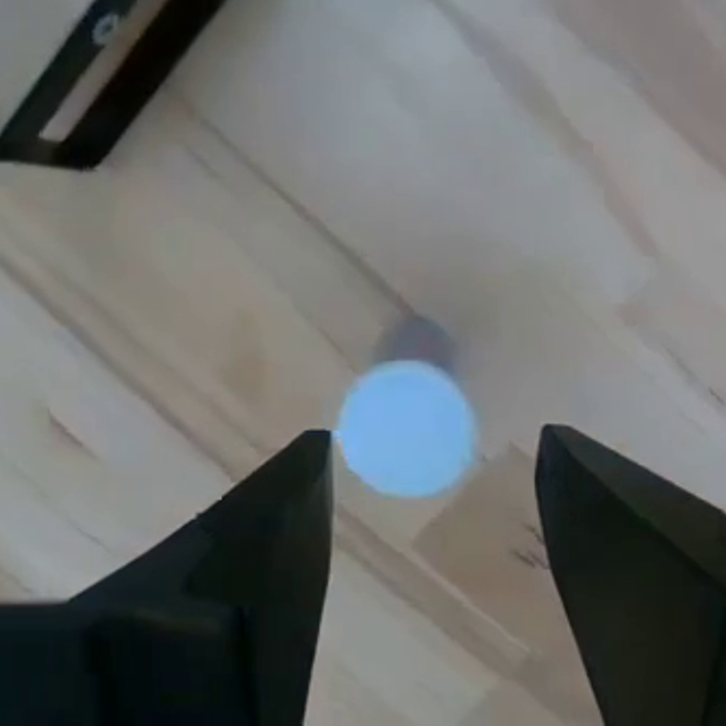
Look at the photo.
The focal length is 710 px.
- range to the white-capped bottle @ <407, 427>: 13 centimetres.
